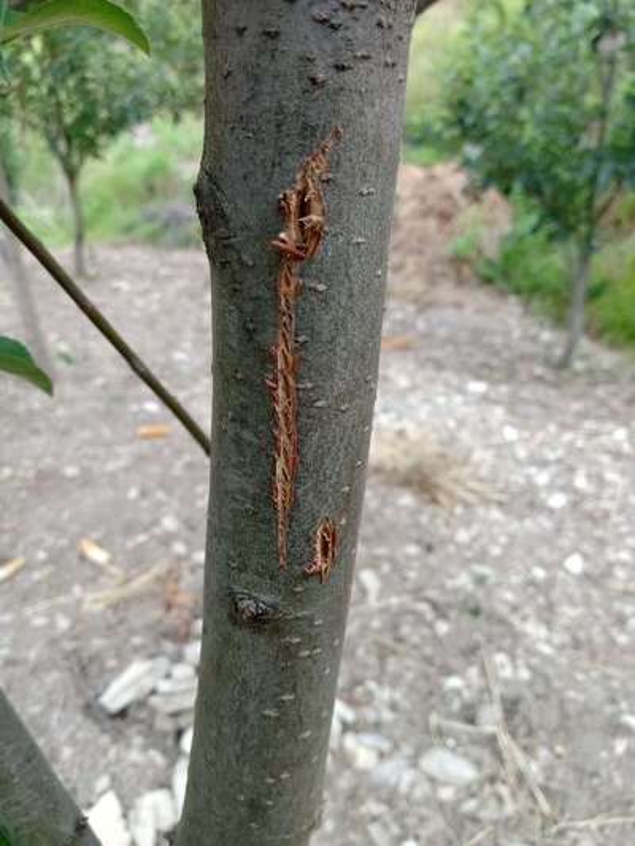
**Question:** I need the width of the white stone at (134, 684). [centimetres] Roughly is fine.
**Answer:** ~5cm.

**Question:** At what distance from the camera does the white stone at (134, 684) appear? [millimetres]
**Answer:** ~1814mm.

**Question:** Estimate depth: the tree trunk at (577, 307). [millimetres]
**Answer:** ~2918mm.

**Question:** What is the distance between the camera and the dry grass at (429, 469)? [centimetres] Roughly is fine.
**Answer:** ~233cm.

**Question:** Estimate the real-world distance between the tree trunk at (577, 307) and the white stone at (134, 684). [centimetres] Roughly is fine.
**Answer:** ~159cm.

